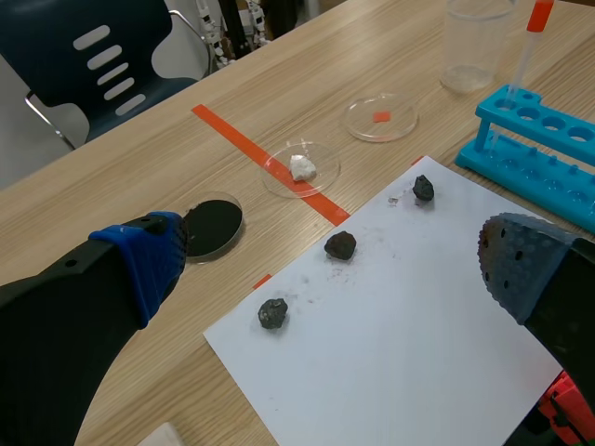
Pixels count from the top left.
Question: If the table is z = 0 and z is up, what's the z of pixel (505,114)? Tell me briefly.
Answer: Relative to the table, the height of pixel (505,114) is 7 centimetres.

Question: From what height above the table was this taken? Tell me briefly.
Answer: The lens's height over the table is 29 centimetres.

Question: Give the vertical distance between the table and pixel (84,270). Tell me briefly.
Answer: Relative to the table, the height of pixel (84,270) is 24 centimetres.

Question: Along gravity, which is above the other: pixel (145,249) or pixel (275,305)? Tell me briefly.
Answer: The one that's higher is pixel (145,249).

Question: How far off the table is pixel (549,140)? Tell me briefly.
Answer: Measured up from the table, pixel (549,140) is at 7 centimetres.

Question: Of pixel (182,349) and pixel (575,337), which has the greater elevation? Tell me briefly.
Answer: The one that's higher is pixel (575,337).

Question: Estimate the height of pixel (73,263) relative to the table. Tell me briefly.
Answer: Pixel (73,263) is 23 centimetres above the table.

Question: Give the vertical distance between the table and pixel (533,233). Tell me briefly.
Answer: Measured up from the table, pixel (533,233) is at 21 centimetres.

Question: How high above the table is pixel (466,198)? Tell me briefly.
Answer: Pixel (466,198) is 0 centimetres above the table.

